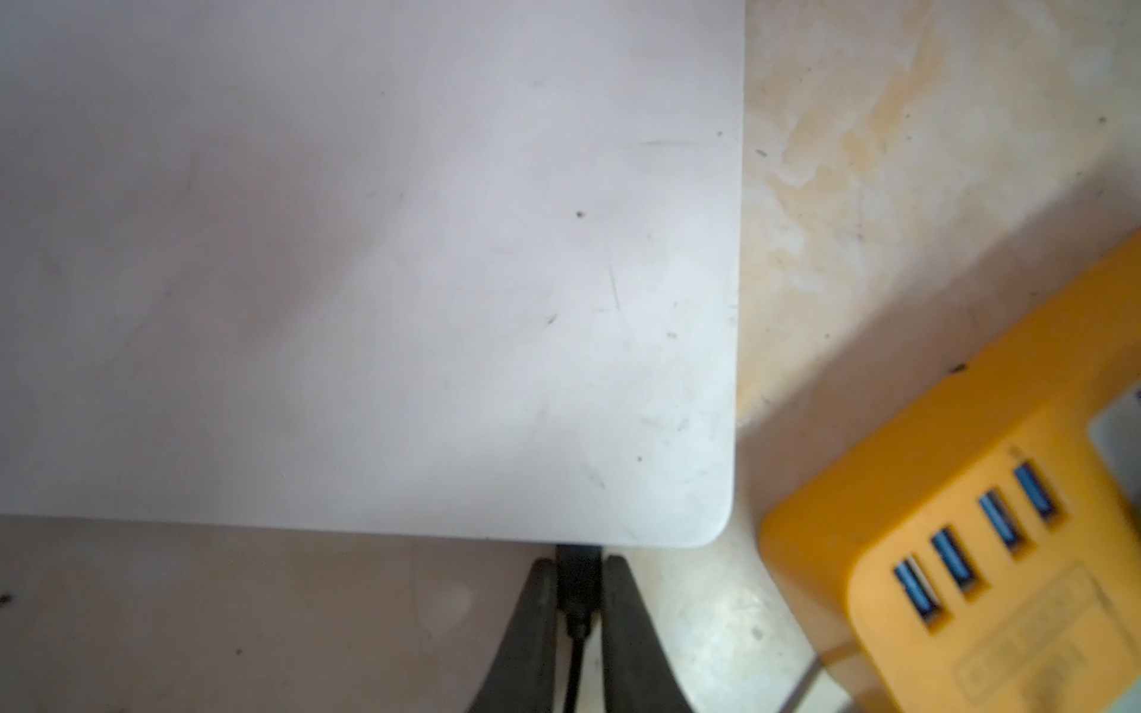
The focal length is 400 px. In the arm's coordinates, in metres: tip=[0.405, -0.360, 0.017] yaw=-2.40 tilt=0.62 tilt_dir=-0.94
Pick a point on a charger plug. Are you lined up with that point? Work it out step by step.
Charger plug: pixel (578, 570)
Going straight down, the gripper lands at: (575, 578)
Offset right in the picture: about 0.001 m
Offset up in the picture: about 0.004 m
Picture right, in the arm's axes = (cos(yaw), sin(yaw)) = (cos(-2.40), sin(-2.40)) = (-0.737, -0.675)
Picture up, in the arm's axes = (-sin(yaw), cos(yaw)) = (0.675, -0.737)
Move = offset right * picture right + offset up * picture up = 0.001 * (-0.737, -0.675) + 0.004 * (0.675, -0.737) = (0.002, -0.004) m
New position = tip + move = (0.405, -0.360) + (0.002, -0.004) = (0.407, -0.364) m
Length of the move = sqrt(0.002^2 + (-0.004)^2) = 0.004 m
Lined up (within 0.02 m)? 0.004 < 0.02, so yes
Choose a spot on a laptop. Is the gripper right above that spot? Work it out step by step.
Laptop: pixel (369, 260)
Going straight down, the gripper lands at: (575, 578)
Offset right in the picture: about -0.046 m
Offset up in the picture: about 0.068 m
Picture right, in the arm's axes = (cos(yaw), sin(yaw)) = (cos(-2.40), sin(-2.40)) = (-0.737, -0.675)
Picture up, in the arm's axes = (-sin(yaw), cos(yaw)) = (0.675, -0.737)
Move = offset right * picture right + offset up * picture up = -0.046 * (-0.737, -0.675) + 0.068 * (0.675, -0.737) = (0.080, -0.019) m
New position = tip + move = (0.405, -0.360) + (0.080, -0.019) = (0.485, -0.379) m
Length of the move = sqrt(0.080^2 + (-0.019)^2) = 0.082 m
Lined up (within 0.02 m)? 0.082 >= 0.02, so no
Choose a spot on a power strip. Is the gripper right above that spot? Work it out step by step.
Power strip: pixel (963, 525)
Going straight down, the gripper lands at: (575, 578)
Offset right in the picture: about 0.073 m
Offset up in the picture: about 0.016 m
Picture right, in the arm's axes = (cos(yaw), sin(yaw)) = (cos(-2.40), sin(-2.40)) = (-0.737, -0.675)
Picture up, in the arm's axes = (-sin(yaw), cos(yaw)) = (0.675, -0.737)
Move = offset right * picture right + offset up * picture up = 0.073 * (-0.737, -0.675) + 0.016 * (0.675, -0.737) = (-0.043, -0.061) m
New position = tip + move = (0.405, -0.360) + (-0.043, -0.061) = (0.362, -0.421) m
Length of the move = sqrt((-0.043)^2 + (-0.061)^2) = 0.075 m
Lined up (within 0.02 m)? 0.075 >= 0.02, so no
